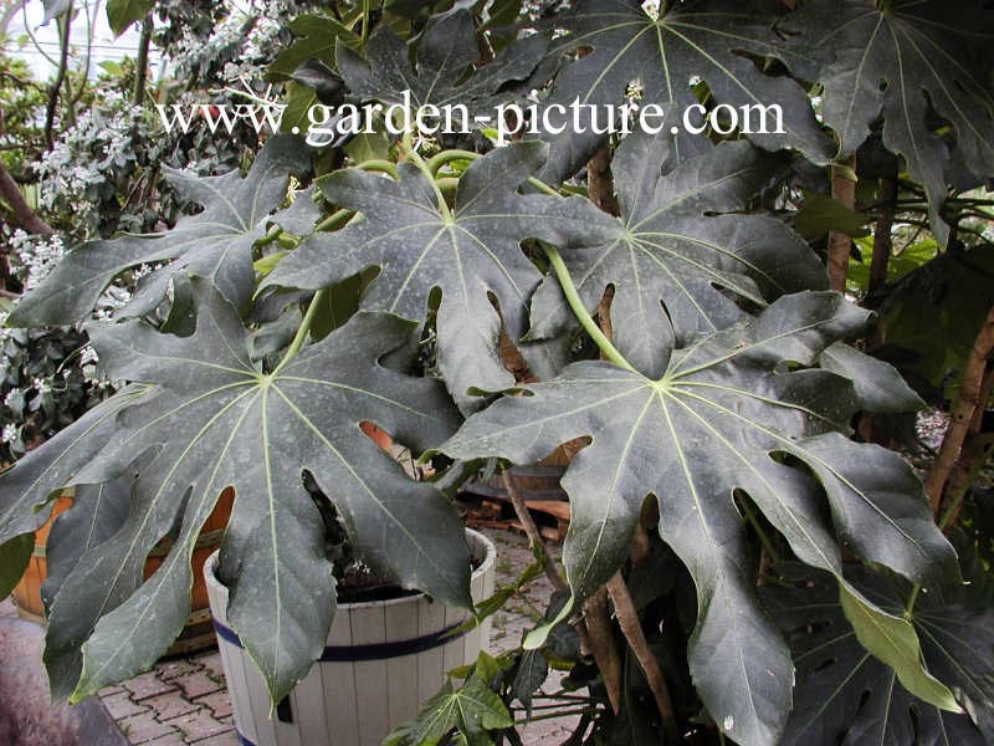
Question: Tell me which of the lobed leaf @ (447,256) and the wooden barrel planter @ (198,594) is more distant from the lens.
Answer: wooden barrel planter

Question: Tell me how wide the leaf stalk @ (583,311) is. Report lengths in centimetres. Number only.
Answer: 1.1

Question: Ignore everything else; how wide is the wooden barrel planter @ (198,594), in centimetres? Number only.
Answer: 40.8

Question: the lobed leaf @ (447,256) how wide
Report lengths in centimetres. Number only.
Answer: 26.7

